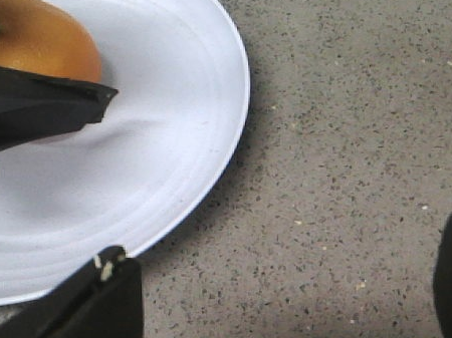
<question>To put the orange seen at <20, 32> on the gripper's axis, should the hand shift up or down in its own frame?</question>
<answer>Up</answer>
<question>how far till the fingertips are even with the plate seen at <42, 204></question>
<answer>~129 mm</answer>
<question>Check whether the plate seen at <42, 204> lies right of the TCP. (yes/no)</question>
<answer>No</answer>
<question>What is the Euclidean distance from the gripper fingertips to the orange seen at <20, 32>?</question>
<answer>~193 mm</answer>
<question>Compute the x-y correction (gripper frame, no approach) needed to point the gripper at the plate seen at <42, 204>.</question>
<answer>Left 123 mm, down 49 mm</answer>
